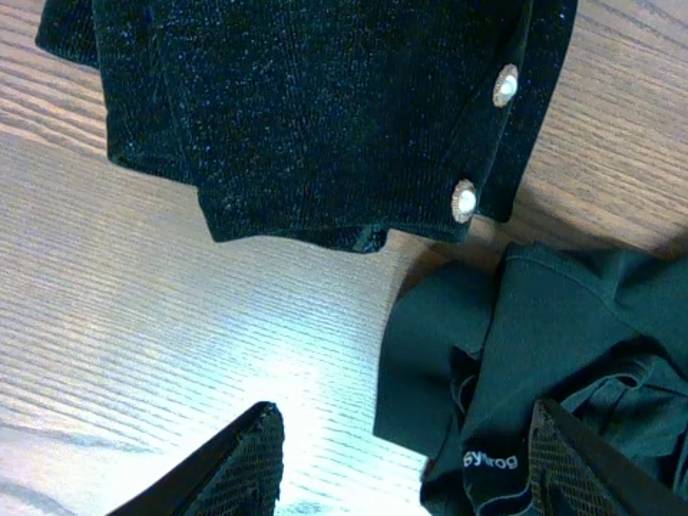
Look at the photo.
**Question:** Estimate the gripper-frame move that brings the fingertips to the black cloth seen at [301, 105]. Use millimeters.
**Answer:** left: 55 millimetres, up: 33 millimetres, forward: 213 millimetres

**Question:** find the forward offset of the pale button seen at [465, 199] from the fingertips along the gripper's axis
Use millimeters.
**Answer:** 173 millimetres

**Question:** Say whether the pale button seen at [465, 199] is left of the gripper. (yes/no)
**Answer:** no

